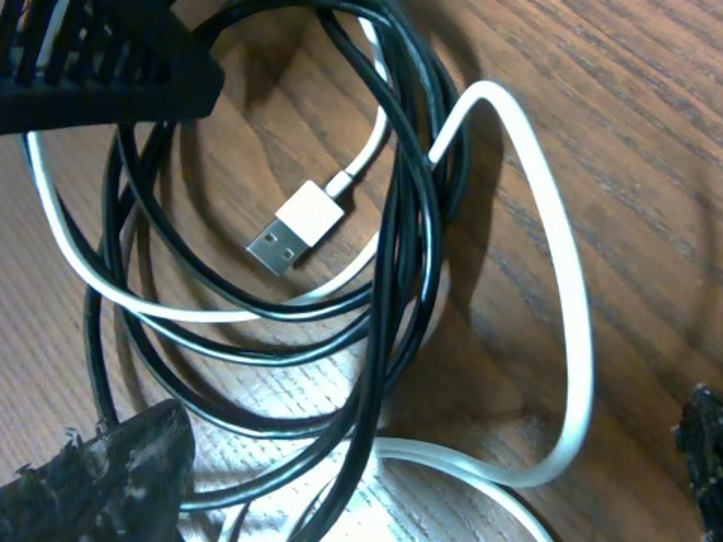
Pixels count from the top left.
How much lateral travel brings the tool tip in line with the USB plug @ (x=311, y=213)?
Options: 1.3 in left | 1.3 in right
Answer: 1.3 in left
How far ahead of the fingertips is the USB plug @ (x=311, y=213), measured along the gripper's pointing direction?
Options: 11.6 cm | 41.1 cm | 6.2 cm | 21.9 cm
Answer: 6.2 cm
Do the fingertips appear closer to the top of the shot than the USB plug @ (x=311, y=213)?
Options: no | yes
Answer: no
